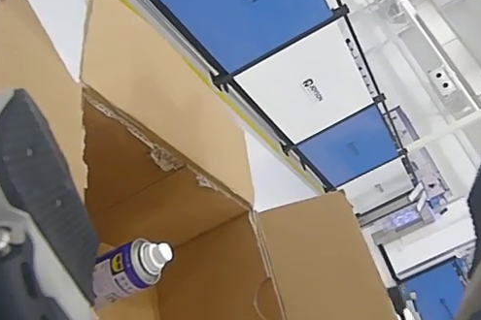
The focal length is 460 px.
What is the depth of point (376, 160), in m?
5.424
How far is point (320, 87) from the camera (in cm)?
408.6
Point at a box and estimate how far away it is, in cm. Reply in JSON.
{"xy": [264, 306], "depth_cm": 50.9}
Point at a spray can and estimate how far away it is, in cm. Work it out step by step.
Position in the image: (130, 268)
Edge pixels: (120, 246), (140, 290)
Span in the image = sqrt((140 - 120)^2 + (290 - 246)^2) = 48 px
True span: about 4.4 cm
Depth = focal length * true span / span in the image = 460 * 4.4 / 48 = 42.2 cm
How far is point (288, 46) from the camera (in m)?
3.582
